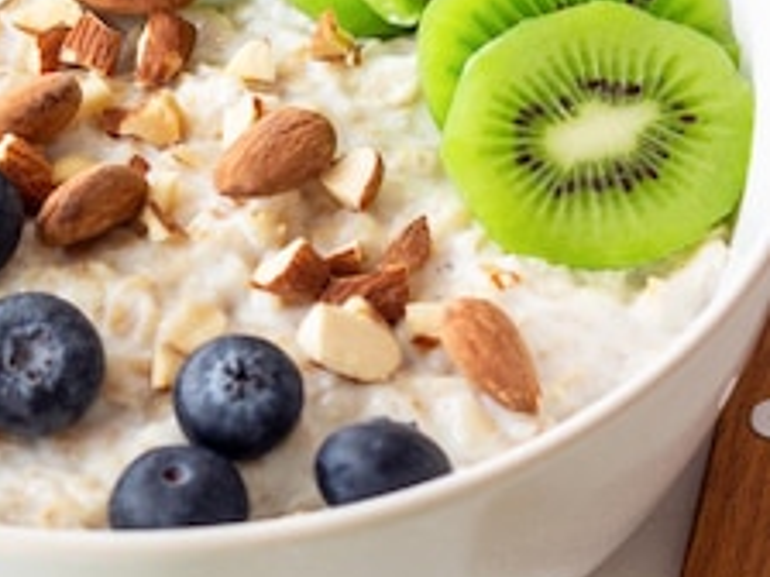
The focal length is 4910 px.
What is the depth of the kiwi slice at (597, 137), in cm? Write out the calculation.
Endpoints: (441, 131), (754, 131)
Actual size ≈ 4.1 cm
Size in pixels = 754 - 441 = 313 px
Depth = focal length · actual size / size in pixels = 4910 · 4.1 / 313 = 64.3 cm
